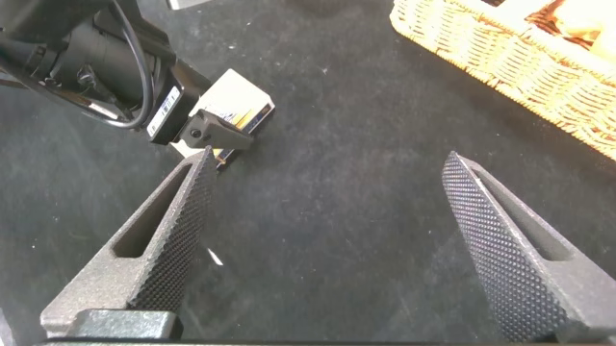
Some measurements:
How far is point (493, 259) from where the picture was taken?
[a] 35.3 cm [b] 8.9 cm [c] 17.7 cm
[b]

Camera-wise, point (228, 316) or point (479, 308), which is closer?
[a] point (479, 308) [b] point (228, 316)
[a]

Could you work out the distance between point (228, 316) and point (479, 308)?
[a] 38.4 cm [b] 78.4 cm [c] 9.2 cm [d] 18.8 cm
[d]

